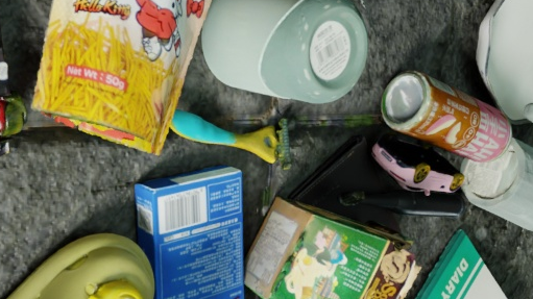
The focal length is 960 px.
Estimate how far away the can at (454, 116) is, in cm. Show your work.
Endpoints: (384, 89), (511, 140)
True size: about 13.0 cm
Apparent size = sqrt((511 - 384)^2 + (140 - 89)^2) = 137 px
Distance = focal length * true size / apparent size = 960 * 13.0 / 137 = 91.1 cm
